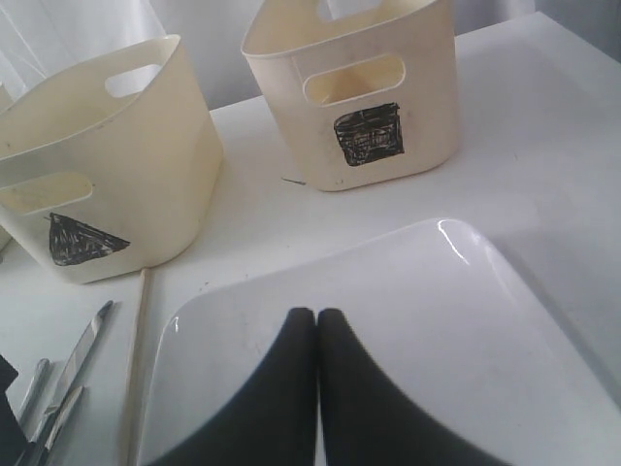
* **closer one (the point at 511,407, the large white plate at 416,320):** the point at 511,407
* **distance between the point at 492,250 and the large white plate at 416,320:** 7 cm
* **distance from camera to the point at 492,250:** 30 cm
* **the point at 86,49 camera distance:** 62 cm
